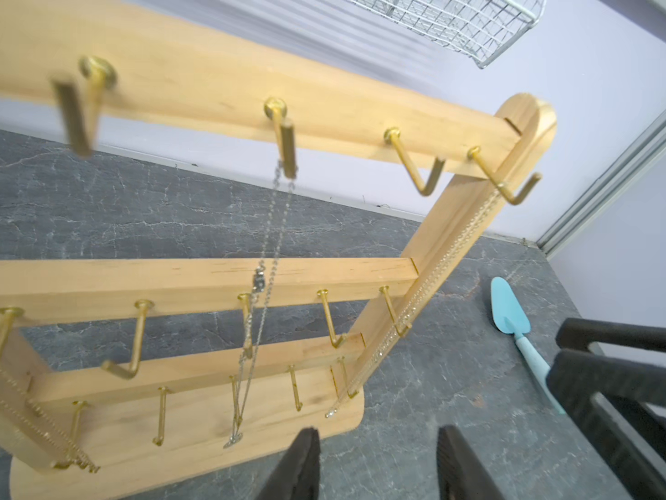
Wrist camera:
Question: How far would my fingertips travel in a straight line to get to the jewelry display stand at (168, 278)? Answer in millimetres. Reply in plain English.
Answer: Right now, the jewelry display stand at (168, 278) is 106 mm from the gripper tips.

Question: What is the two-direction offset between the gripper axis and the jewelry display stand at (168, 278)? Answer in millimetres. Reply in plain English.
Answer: To center the jewelry display stand at (168, 278) on the tool axis, the gripper moves 88 mm left and 25 mm up.

